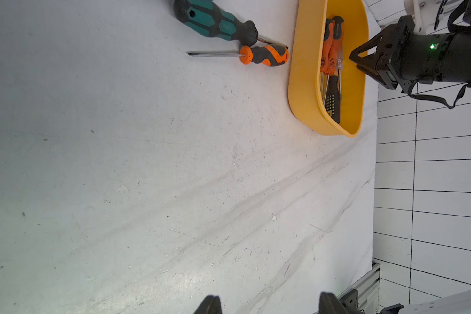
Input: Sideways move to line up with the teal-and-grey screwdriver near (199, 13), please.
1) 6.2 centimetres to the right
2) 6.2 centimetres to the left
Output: 2) 6.2 centimetres to the left
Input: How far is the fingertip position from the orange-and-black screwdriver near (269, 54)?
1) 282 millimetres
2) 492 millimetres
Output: 1) 282 millimetres
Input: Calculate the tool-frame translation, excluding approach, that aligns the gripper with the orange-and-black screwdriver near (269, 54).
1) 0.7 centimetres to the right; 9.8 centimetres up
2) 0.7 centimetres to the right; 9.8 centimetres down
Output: 1) 0.7 centimetres to the right; 9.8 centimetres up
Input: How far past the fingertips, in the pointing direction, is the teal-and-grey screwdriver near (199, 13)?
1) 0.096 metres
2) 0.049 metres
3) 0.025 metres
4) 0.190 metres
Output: 4) 0.190 metres
